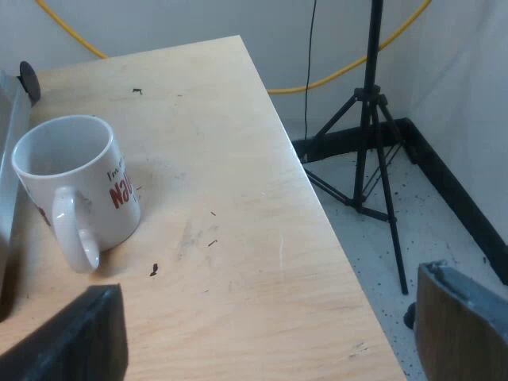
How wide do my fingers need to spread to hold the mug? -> 78 mm
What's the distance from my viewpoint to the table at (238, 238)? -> 441 mm
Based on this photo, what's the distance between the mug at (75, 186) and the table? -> 145 mm
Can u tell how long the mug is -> 123 mm
